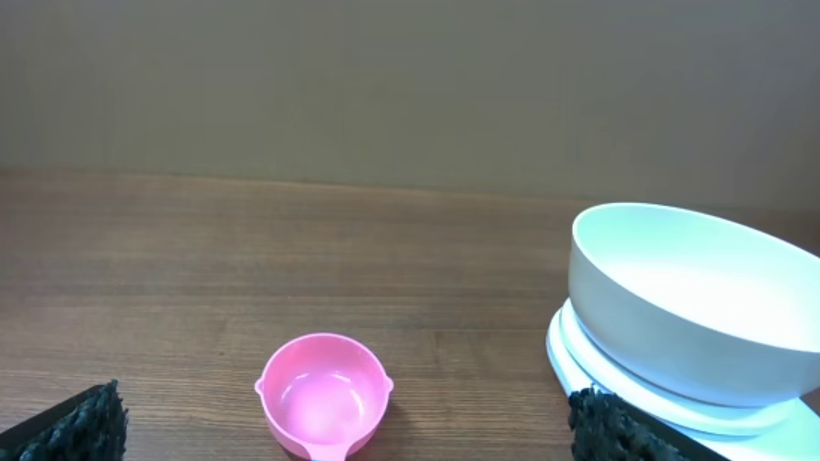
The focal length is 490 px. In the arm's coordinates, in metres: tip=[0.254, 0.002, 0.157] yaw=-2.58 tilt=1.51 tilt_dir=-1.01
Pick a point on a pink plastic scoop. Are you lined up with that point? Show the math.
Pink plastic scoop: at (324, 384)
Where the gripper would land, going straight down: below the image
Error right in the image ≈ -0.014 m
Error up in the image ≈ 0.167 m
Image right, in the arm's axes = (cos(yaw), sin(yaw)) = (cos(-2.58), sin(-2.58)) = (-0.846, -0.533)
Image up, in the arm's axes = (-sin(yaw), cos(yaw)) = (0.533, -0.846)
Move = error right × image right + error up × image up = -0.014 × (-0.846, -0.533) + 0.167 × (0.533, -0.846) = (0.101, -0.134) m
New position = tip + move = (0.254, 0.002) + (0.101, -0.134) = (0.355, -0.132) m
Length of the move = √(0.101² + (-0.134)²) = 0.168 m
Lined up (within 0.02 m)? 0.168 ≥ 0.02, so no
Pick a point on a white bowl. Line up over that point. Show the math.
White bowl: at (705, 300)
Where the gripper would land, going straight down: below the image
Error right in the image ≈ 0.268 m
Error up in the image ≈ 0.229 m
Image right, in the arm's axes = (cos(yaw), sin(yaw)) = (cos(-2.58), sin(-2.58)) = (-0.846, -0.533)
Image up, in the arm's axes = (-sin(yaw), cos(yaw)) = (0.533, -0.846)
Move = error right × image right + error up × image up = 0.268 × (-0.846, -0.533) + 0.229 × (0.533, -0.846) = (-0.105, -0.337) m
New position = tip + move = (0.254, 0.002) + (-0.105, -0.337) = (0.149, -0.335) m
Length of the move = √((-0.105)² + (-0.337)²) = 0.353 m
Lined up already (within 0.02 m)? 0.353 ≥ 0.02, so no
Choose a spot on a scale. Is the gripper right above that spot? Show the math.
Scale: at (774, 437)
Where the gripper would land, going straight down: below the image
Error right in the image ≈ 0.257 m
Error up in the image ≈ 0.127 m
Image right, in the arm's axes = (cos(yaw), sin(yaw)) = (cos(-2.58), sin(-2.58)) = (-0.846, -0.533)
Image up, in the arm's axes = (-sin(yaw), cos(yaw)) = (0.533, -0.846)
Move = error right × image right + error up × image up = 0.257 × (-0.846, -0.533) + 0.127 × (0.533, -0.846) = (-0.150, -0.244) m
New position = tip + move = (0.254, 0.002) + (-0.150, -0.244) = (0.104, -0.242) m
Length of the move = √((-0.150)² + (-0.244)²) = 0.286 m
Lined up (within 0.02 m)? 0.286 ≥ 0.02, so no
